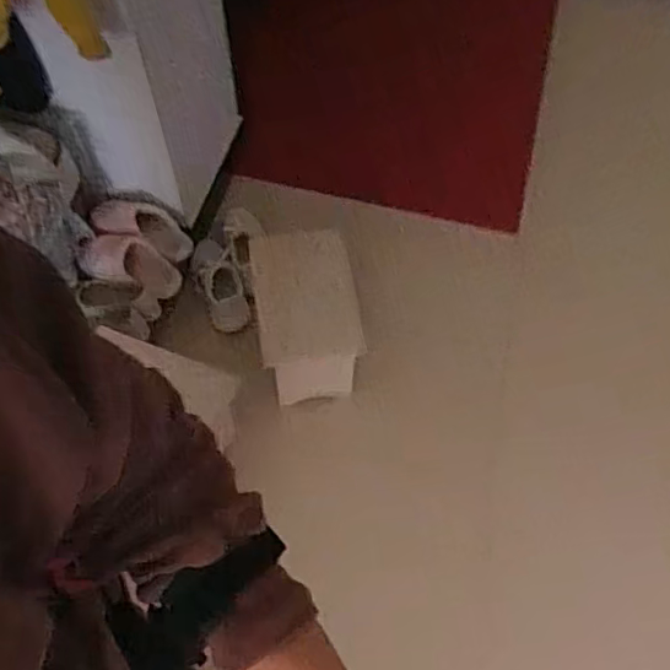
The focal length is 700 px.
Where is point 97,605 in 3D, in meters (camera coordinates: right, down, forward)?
(-0.152, 0.173, 0.447)

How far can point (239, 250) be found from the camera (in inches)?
65.24

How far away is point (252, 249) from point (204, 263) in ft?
0.380

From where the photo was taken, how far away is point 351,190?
1808mm

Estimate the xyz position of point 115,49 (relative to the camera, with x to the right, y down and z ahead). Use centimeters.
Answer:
(-37.8, -49.2, 120.6)

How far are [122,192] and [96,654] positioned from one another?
4.566 feet

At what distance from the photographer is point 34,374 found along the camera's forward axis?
0.861ft

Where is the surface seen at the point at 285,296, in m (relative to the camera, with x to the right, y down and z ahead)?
(-0.116, -0.090, 1.633)

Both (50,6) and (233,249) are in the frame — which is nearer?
(50,6)

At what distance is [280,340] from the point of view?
64.24 inches

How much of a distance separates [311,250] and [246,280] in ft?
0.567

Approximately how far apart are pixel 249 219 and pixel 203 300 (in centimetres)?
22.4

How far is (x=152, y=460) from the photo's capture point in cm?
39.3

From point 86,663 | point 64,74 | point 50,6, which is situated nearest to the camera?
point 86,663

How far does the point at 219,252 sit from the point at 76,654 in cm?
136.3

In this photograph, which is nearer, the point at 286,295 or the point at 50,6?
the point at 50,6

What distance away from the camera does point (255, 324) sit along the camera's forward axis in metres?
1.633

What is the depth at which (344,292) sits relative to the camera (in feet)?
5.318

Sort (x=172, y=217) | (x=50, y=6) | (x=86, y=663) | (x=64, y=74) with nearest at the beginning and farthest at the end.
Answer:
(x=86, y=663)
(x=50, y=6)
(x=64, y=74)
(x=172, y=217)

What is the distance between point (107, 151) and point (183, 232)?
0.241m

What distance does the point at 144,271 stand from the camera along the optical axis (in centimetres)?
157.2

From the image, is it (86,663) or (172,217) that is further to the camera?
(172,217)

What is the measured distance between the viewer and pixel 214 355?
64.50 inches
